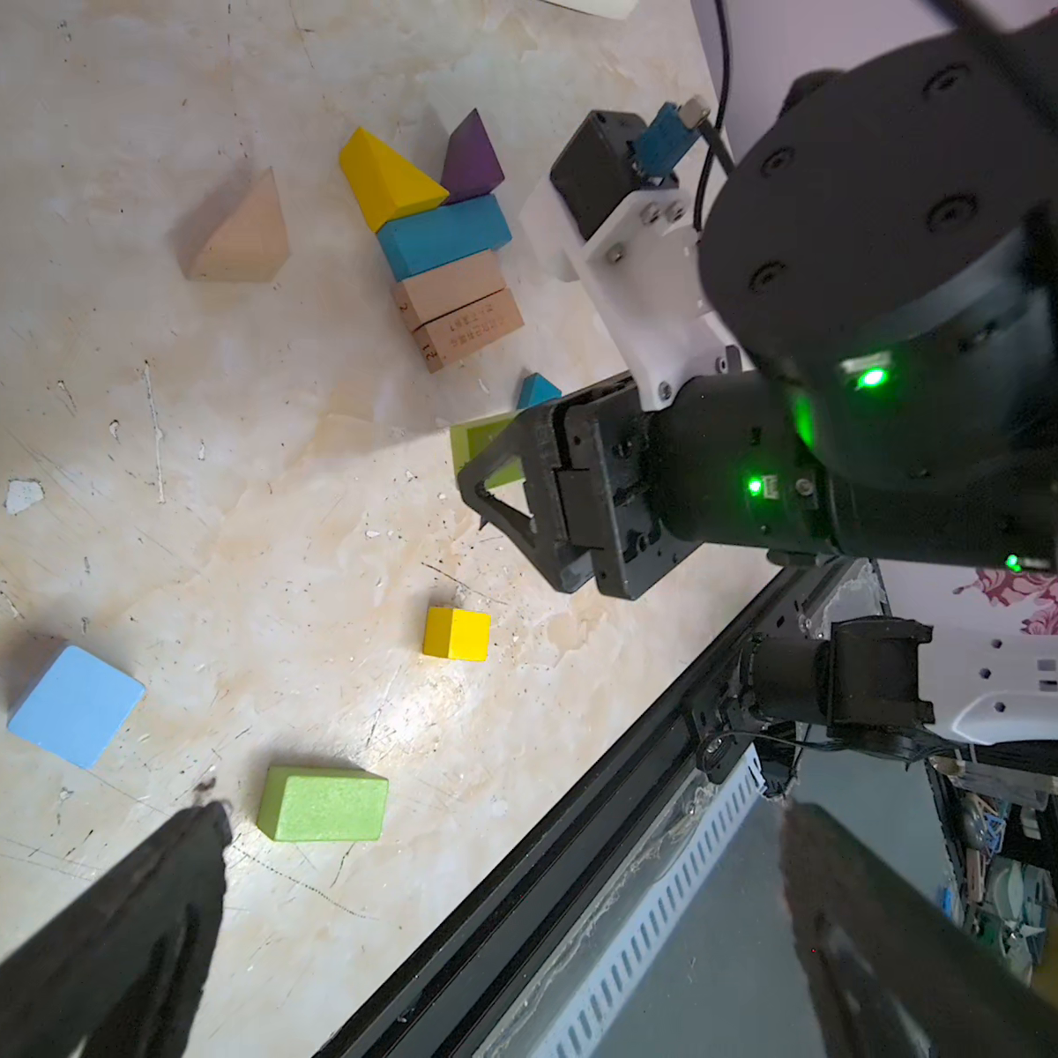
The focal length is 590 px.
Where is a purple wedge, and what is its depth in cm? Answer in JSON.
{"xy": [472, 160], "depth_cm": 35.7}
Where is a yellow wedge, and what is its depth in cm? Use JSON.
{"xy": [387, 180], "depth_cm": 31.3}
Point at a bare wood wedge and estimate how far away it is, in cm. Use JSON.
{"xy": [240, 233], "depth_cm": 26.1}
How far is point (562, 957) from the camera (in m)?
0.35
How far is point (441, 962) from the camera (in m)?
0.31
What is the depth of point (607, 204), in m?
0.20
